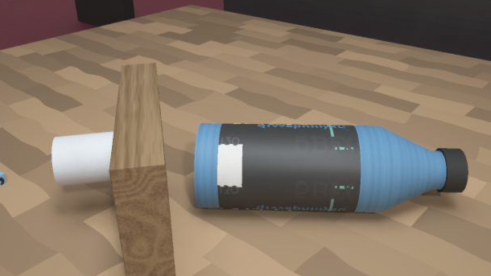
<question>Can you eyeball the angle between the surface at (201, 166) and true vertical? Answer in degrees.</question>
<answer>30</answer>
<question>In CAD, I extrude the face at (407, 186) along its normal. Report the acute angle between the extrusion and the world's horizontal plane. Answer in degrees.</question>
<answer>3</answer>
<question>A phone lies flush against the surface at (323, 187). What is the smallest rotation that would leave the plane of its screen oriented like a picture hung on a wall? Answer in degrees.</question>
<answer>6</answer>
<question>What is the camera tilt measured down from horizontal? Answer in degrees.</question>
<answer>28</answer>
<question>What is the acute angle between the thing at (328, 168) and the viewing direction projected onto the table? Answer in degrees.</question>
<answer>87</answer>
